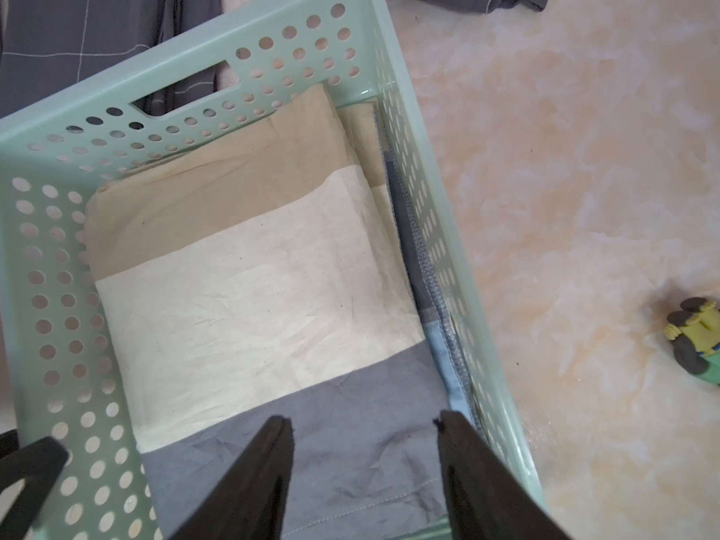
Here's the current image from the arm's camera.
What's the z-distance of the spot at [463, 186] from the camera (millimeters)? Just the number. 221
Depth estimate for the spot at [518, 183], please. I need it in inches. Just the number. 8.6
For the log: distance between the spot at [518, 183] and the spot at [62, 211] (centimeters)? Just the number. 32.6
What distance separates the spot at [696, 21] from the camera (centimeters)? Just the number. 21.1
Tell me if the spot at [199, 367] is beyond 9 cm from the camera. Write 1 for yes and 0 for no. 1
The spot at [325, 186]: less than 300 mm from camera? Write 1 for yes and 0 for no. 1
